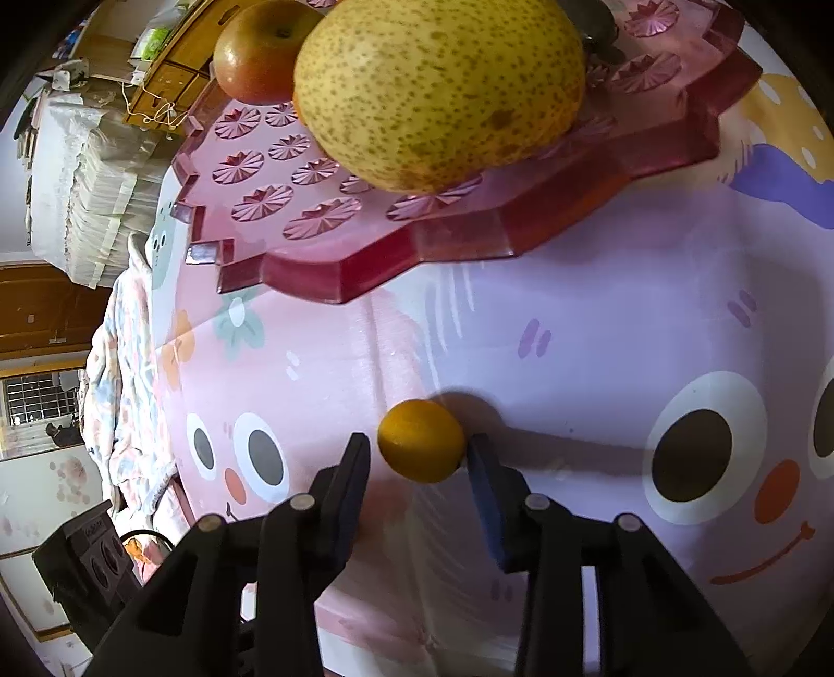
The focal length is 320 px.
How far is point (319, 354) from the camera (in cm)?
16.1
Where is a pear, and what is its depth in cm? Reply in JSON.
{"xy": [438, 89], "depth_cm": 4.0}
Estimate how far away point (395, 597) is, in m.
0.158
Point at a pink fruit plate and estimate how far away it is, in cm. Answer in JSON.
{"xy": [469, 229], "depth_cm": 5.2}
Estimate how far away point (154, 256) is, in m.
0.286
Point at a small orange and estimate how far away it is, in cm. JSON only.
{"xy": [421, 448], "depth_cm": 11.0}
